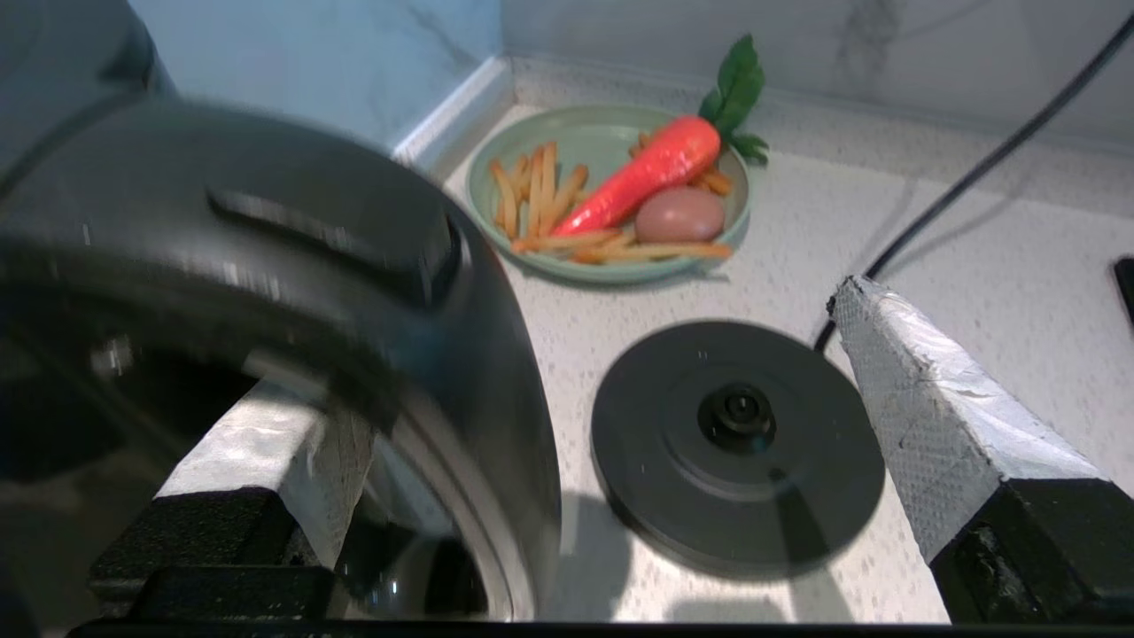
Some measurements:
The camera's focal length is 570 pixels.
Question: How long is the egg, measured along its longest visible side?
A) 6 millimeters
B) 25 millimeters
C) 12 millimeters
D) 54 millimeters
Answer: D)

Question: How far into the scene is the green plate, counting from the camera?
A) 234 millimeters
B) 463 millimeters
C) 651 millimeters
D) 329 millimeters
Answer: B)

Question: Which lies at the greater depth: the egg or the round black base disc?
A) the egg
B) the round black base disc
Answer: A)

